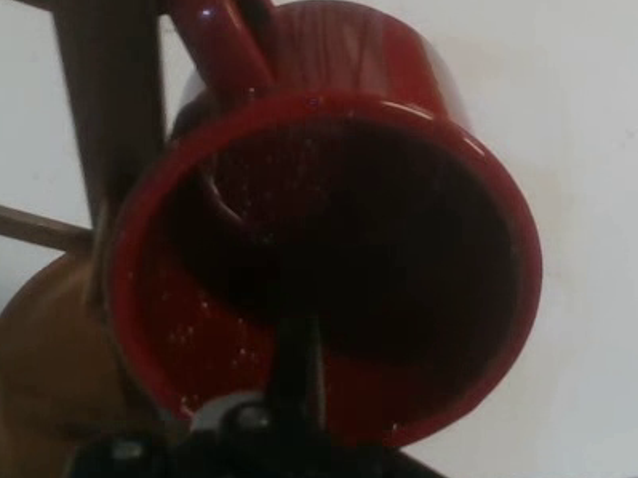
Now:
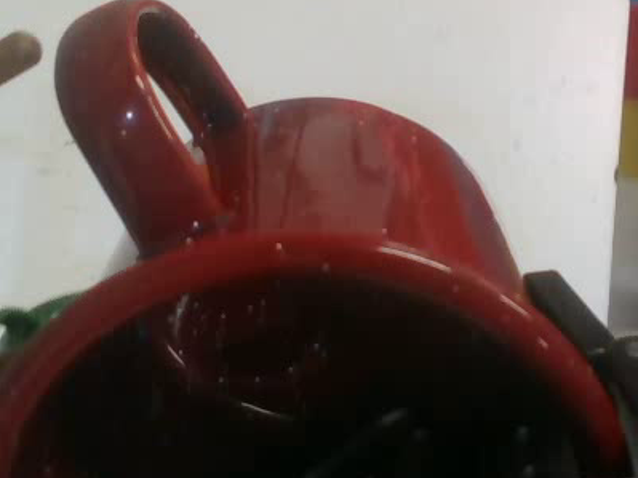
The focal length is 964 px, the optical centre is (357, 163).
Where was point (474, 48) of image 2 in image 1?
out of view
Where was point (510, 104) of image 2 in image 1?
out of view
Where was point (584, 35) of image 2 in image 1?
out of view
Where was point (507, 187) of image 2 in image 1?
out of view
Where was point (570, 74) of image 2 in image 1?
out of view
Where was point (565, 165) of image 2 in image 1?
out of view
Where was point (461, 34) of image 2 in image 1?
out of view
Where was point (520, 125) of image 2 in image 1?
out of view
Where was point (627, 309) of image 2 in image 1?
out of view
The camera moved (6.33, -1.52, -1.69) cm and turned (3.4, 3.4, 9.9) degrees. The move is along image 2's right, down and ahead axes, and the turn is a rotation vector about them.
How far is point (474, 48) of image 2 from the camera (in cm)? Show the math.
Same point in image 1: out of view, so can't triangulate
Estimated depth ≈ 66.2 cm
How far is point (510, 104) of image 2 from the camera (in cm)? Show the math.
Same point in image 1: out of view, so can't triangulate
Estimated depth ≈ 63.3 cm
